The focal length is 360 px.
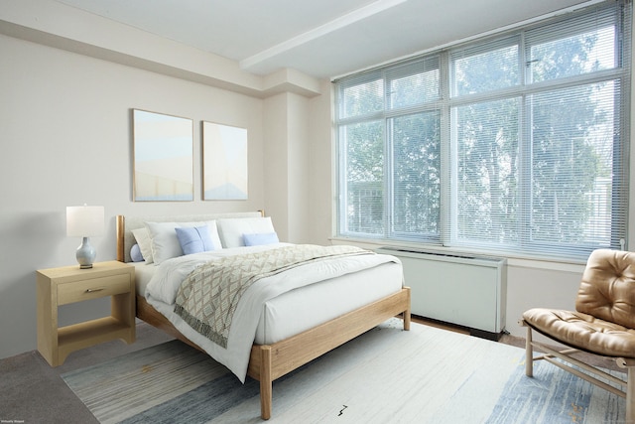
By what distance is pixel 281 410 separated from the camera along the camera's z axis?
6.82 feet

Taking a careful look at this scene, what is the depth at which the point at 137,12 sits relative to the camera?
313 centimetres

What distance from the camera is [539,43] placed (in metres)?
3.21

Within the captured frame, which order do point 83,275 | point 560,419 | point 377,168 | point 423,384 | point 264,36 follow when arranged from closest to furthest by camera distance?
point 560,419
point 423,384
point 83,275
point 264,36
point 377,168

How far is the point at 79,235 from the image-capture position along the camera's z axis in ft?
9.46

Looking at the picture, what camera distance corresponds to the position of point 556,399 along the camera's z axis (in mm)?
2170

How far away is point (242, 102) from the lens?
4645 millimetres

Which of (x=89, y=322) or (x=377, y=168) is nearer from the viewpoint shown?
(x=89, y=322)

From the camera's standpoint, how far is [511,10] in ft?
9.93

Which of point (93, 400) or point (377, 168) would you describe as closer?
point (93, 400)

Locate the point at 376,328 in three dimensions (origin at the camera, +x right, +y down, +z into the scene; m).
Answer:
(0.55, 1.08, 3.35)

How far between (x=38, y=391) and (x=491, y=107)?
426cm

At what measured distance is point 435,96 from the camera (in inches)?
152

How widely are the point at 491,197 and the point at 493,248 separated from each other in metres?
0.50

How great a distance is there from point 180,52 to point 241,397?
331cm

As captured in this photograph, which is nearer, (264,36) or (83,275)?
(83,275)

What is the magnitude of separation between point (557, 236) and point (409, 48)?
2328 millimetres

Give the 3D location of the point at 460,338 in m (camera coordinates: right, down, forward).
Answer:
(1.25, 1.10, 3.15)

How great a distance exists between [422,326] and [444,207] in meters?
1.23

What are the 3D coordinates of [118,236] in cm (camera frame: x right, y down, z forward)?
(-192, 24, 347)

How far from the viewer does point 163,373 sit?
8.26ft

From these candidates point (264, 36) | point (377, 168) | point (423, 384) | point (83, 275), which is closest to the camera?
point (423, 384)

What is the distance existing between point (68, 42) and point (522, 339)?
472 centimetres
